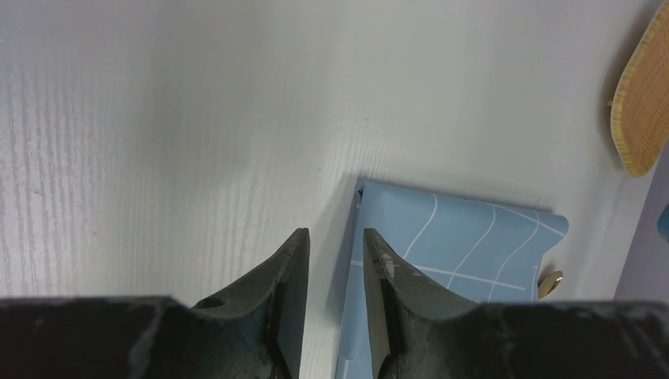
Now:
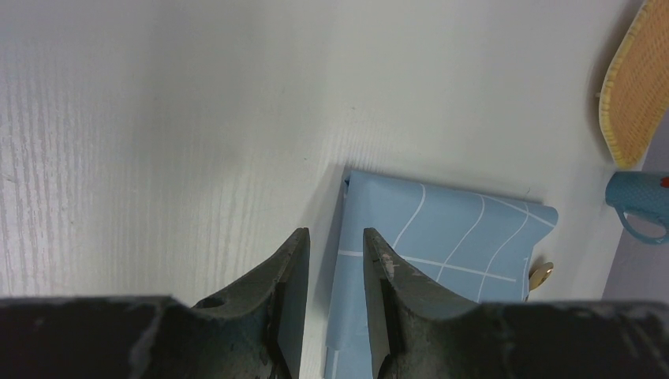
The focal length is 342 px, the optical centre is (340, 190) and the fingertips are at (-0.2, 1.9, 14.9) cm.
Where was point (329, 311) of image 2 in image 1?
[342, 321]
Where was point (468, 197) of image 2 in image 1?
[479, 207]
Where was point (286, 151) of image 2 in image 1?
[301, 162]
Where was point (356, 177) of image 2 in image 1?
[370, 187]
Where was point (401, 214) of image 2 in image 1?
[413, 224]
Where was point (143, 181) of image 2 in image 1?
[162, 193]
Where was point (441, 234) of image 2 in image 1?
[452, 243]
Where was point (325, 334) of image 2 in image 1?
[337, 343]
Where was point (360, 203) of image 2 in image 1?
[373, 213]
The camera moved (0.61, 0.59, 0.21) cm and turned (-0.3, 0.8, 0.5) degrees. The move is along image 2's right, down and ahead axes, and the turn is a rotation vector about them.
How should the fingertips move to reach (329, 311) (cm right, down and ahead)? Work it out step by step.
In image 1: (342, 321)
Lens distortion: small
With the camera's turn undone = (342, 321) rotated by (0.3, -0.8, -0.5) degrees = (338, 319)
Parallax in x = 338 − 329 = 9 px, too small to triangulate
Depth by eye ≈ 25.1 cm
Right of the camera = (x − centre x) × depth / focal length = (329 − 340) × 25.1 / 342 = -0.8 cm
Down from the camera = (y − centre y) × depth / focal length = (311 − 190) × 25.1 / 342 = 8.9 cm
From the fingertips = (right, down, depth) − fingertips = (-0.8, 8.9, 25.1) − (-0.2, 1.9, 14.9) = (-0.6, 7.0, 10.2) cm
Would closing now pinch that exact spot? no
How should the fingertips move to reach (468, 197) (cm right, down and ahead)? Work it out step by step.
In image 1: (479, 207)
Lens distortion: small
With the camera's turn undone = (479, 207) rotated by (0.3, -0.8, -0.5) degrees = (474, 204)
Parallax in y = 204 − 197 = 7 px, too small to triangulate
Depth by eye ≈ 30.8 cm
Right of the camera = (x − centre x) × depth / focal length = (468 − 340) × 30.8 / 342 = 11.5 cm
Down from the camera = (y − centre y) × depth / focal length = (197 − 190) × 30.8 / 342 = 0.6 cm
From the fingertips = (right, down, depth) − fingertips = (11.5, 0.6, 30.8) − (-0.2, 1.9, 14.9) = (11.7, -1.3, 15.9) cm
Would closing now pinch that exact spot? no
